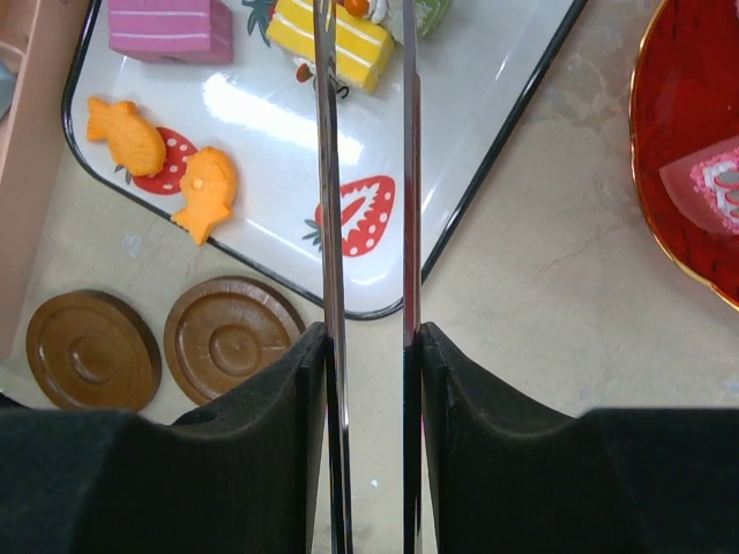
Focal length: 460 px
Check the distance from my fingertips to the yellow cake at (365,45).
Around 17.6 centimeters
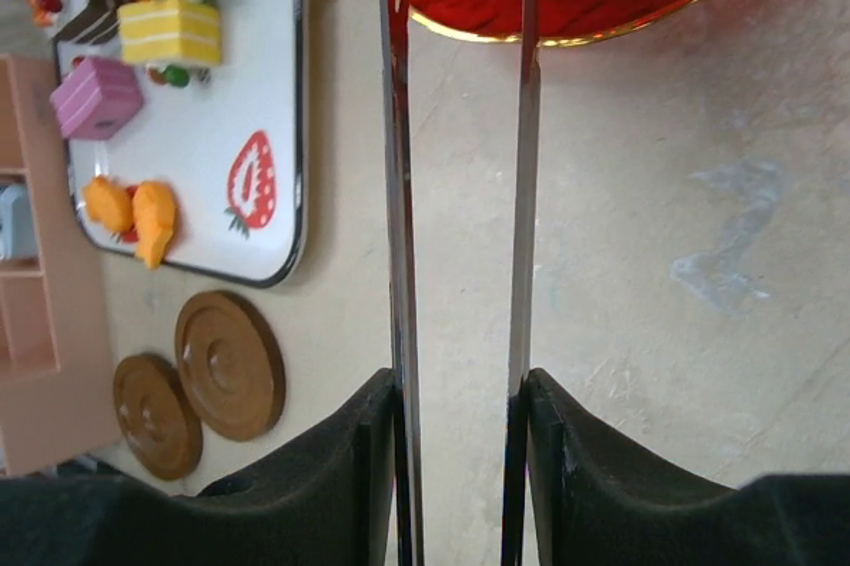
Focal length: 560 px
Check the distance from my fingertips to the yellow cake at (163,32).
Around 30.8 centimeters
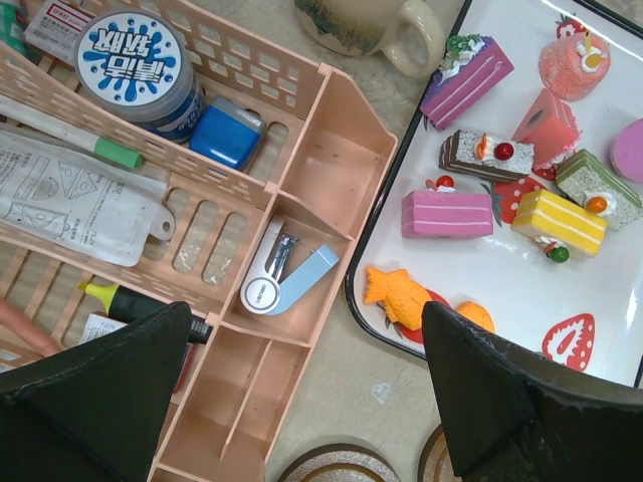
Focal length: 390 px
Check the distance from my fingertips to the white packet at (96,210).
Around 19.2 centimeters
